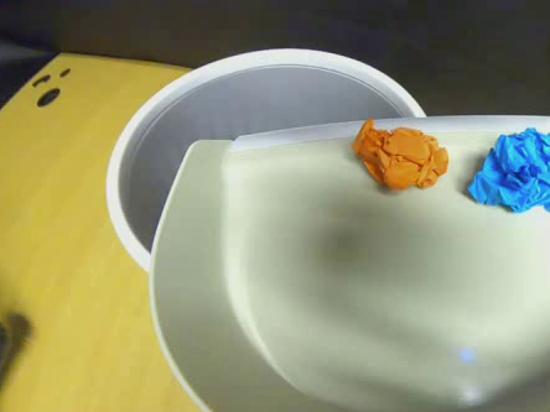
Tell me the distance between the camera and the surface at x=421, y=24. Reply in plain English. Answer: Roughly 336 millimeters from the viewpoint.
Next, the distance between the surface at x=499, y=208 and the surface at x=508, y=158. Reply in plain English. Answer: It comes to 26 millimeters.
is the surface at x=508, y=158 further away than 90 millimeters from cam
Yes or no? Answer: Yes.
Verify: the surface at x=499, y=208 has smaller depth from the camera than the surface at x=96, y=277. Yes or no? Answer: Yes.
Depth order question: does the surface at x=171, y=123 come after the surface at x=460, y=384 going away from the camera? Yes or no? Answer: Yes.
